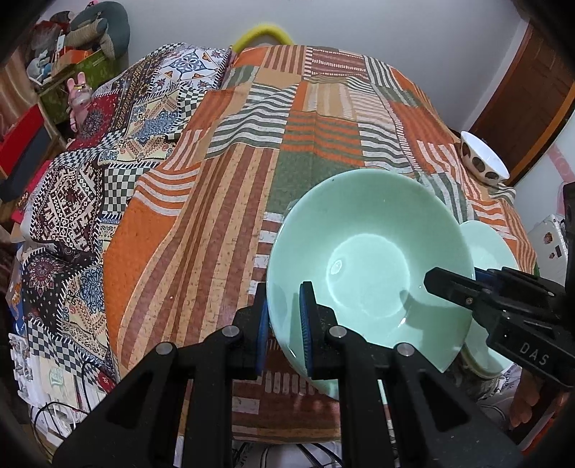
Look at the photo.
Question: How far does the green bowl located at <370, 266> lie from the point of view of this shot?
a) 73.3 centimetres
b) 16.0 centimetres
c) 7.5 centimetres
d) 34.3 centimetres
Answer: b)

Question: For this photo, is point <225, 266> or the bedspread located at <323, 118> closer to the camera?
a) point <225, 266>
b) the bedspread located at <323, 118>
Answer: a)

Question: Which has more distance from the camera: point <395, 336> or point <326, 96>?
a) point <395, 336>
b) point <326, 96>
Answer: b)

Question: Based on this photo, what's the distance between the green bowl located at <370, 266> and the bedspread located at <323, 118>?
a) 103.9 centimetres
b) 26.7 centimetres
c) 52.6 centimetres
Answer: b)

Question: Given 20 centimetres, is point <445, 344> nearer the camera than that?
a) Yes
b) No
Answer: a)

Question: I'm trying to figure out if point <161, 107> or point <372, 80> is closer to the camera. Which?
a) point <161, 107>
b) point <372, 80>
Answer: a)

